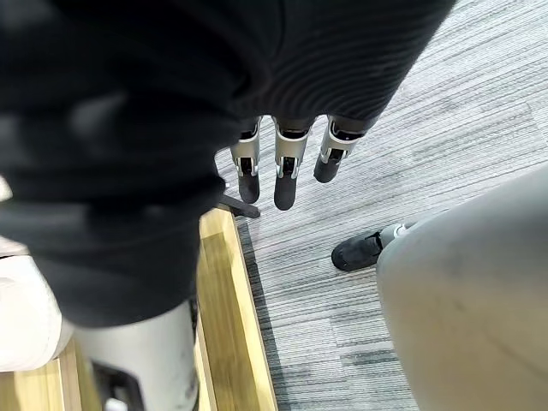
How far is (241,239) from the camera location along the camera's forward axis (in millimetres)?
642

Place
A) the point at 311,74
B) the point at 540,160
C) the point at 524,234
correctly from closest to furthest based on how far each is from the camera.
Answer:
1. the point at 311,74
2. the point at 524,234
3. the point at 540,160

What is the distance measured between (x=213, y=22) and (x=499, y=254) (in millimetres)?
123

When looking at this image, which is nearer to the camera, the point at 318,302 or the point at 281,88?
the point at 281,88

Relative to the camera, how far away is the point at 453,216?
0.133 meters

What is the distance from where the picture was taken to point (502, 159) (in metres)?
0.453

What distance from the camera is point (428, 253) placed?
13.3 cm

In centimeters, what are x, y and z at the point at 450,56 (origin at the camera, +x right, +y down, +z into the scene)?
(36.0, -31.0, 50.3)

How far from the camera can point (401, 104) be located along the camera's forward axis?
1.730ft

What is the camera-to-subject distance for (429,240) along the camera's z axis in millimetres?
138

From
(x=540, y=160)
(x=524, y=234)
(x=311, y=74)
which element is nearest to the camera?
(x=311, y=74)

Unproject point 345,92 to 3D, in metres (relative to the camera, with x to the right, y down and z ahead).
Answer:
(0.022, -0.035, 0.074)

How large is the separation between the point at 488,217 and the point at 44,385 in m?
0.328

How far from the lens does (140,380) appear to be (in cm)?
6.1

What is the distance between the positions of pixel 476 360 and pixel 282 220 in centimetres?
50.7

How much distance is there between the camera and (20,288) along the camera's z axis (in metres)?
0.197

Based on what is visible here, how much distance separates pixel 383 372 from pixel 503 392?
48.4 cm

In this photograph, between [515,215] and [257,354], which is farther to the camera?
[257,354]

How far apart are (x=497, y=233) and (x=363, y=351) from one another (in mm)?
489

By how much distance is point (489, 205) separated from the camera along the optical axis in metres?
0.114

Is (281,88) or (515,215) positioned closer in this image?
(281,88)

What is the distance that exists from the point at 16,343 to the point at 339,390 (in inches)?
21.00

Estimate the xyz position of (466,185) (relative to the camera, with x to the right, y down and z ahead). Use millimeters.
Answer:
(362, -52, 468)
